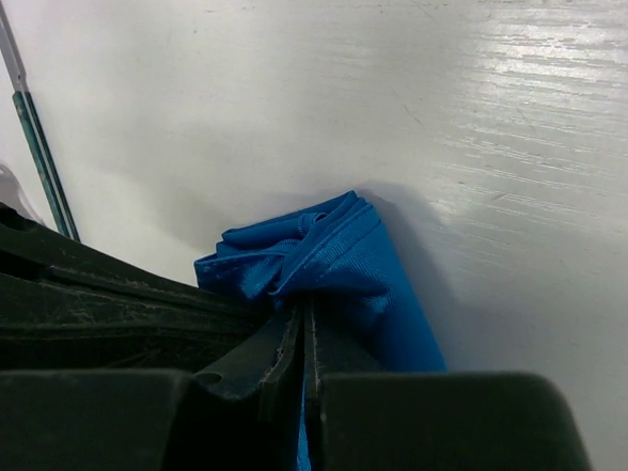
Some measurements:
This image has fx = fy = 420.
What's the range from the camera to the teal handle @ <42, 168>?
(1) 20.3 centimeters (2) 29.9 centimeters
(2) 29.9 centimeters
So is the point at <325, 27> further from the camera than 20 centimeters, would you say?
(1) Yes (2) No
(2) No
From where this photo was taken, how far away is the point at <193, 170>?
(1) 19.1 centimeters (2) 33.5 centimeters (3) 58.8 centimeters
(1) 19.1 centimeters
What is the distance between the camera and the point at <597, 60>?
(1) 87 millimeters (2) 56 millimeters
(1) 87 millimeters
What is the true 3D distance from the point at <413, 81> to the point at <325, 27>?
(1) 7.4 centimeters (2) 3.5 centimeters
(2) 3.5 centimeters
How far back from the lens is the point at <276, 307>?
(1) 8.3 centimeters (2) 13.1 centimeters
(2) 13.1 centimeters
